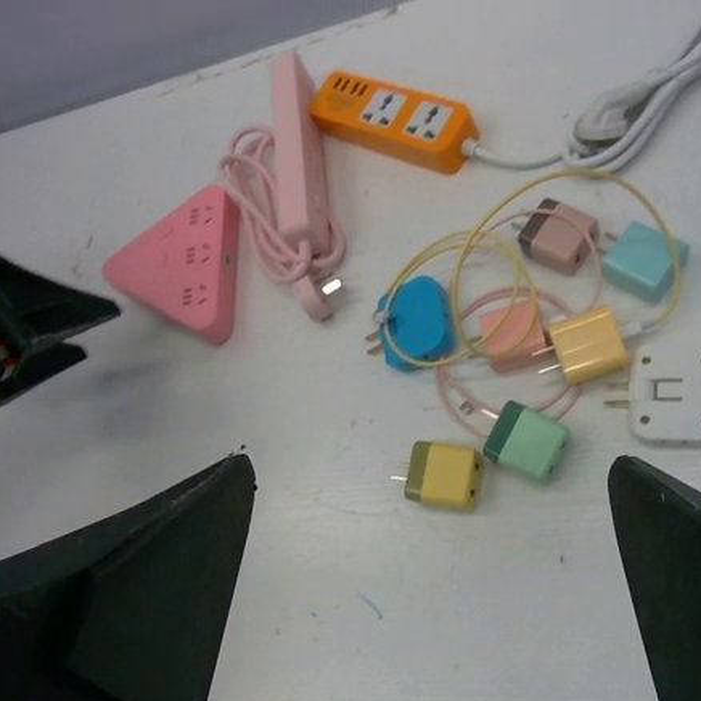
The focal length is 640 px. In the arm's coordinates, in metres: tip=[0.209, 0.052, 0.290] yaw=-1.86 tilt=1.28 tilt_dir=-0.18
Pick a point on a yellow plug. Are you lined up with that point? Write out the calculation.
Yellow plug: pixel (442, 478)
Where the gripper would land, going straight down: (588, 582)
Gap right in the picture ≈ -0.085 m
Gap up in the picture ≈ 0.068 m
Picture right, in the arm's axes = (cos(yaw), sin(yaw)) = (cos(-1.86), sin(-1.86)) = (-0.285, -0.958)
Picture up, in the arm's axes = (-sin(yaw), cos(yaw)) = (0.958, -0.285)
Move = gap right × picture right + gap up × picture up = -0.085 × (-0.285, -0.958) + 0.068 × (0.958, -0.285) = (0.089, 0.062) m
New position = tip + move = (0.209, 0.052) + (0.089, 0.062) = (0.298, 0.114) m
Distance to move = √(0.089² + 0.062²) = 0.108 m
Lined up (within 0.02 m)? 0.108 ≥ 0.02, so no
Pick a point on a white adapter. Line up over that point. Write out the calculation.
White adapter: pixel (677, 394)
Where the gripper would land, going straight down: (588, 582)
Gap right in the picture ≈ 0.067 m
Gap up in the picture ≈ 0.110 m
Picture right, in the arm's axes = (cos(yaw), sin(yaw)) = (cos(-1.86), sin(-1.86)) = (-0.285, -0.958)
Picture up, in the arm's axes = (-sin(yaw), cos(yaw)) = (0.958, -0.285)
Move = gap right × picture right + gap up × picture up = 0.067 × (-0.285, -0.958) + 0.110 × (0.958, -0.285) = (0.086, -0.096) m
New position = tip + move = (0.209, 0.052) + (0.086, -0.096) = (0.295, -0.044) m
Distance to move = √(0.086² + (-0.096)²) = 0.129 m
Lined up before moving (within 0.02 m)? 0.129 ≥ 0.02, so no
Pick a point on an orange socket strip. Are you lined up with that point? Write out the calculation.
Orange socket strip: pixel (417, 127)
Where the gripper would land, going straight down: (588, 582)
Gap right in the picture ≈ -0.101 m
Gap up in the picture ≈ 0.360 m
Picture right, in the arm's axes = (cos(yaw), sin(yaw)) = (cos(-1.86), sin(-1.86)) = (-0.285, -0.958)
Picture up, in the arm's axes = (-sin(yaw), cos(yaw)) = (0.958, -0.285)
Move = gap right × picture right + gap up × picture up = -0.101 × (-0.285, -0.958) + 0.360 × (0.958, -0.285) = (0.374, -0.006) m
New position = tip + move = (0.209, 0.052) + (0.374, -0.006) = (0.583, 0.046) m
Distance to move = √(0.374² + (-0.006)²) = 0.374 m
Lined up (within 0.02 m)? 0.374 ≥ 0.02, so no
